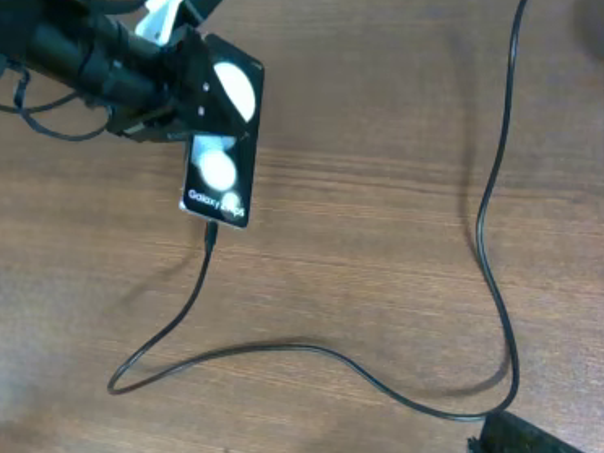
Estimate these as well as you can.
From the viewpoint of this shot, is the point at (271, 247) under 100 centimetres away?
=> Yes.
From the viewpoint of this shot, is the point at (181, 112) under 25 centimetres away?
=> No.
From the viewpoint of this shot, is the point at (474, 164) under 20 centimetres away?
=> No.
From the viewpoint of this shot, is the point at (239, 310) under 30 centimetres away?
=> No.
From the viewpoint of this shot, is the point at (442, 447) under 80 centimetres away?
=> Yes.
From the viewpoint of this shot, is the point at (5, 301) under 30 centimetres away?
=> No.
